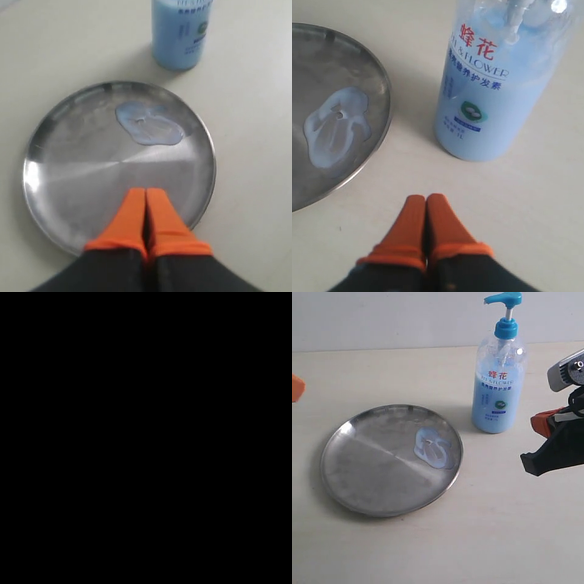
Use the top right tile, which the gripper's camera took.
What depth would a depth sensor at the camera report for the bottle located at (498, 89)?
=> The bottle located at (498, 89) is at a depth of 23.3 cm.
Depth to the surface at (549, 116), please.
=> In camera coordinates, the surface at (549, 116) has a depth of 37.9 cm.
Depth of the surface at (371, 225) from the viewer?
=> From the viewpoint of this photo, the surface at (371, 225) is 28.4 cm away.
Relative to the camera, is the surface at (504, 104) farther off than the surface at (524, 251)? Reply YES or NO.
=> NO
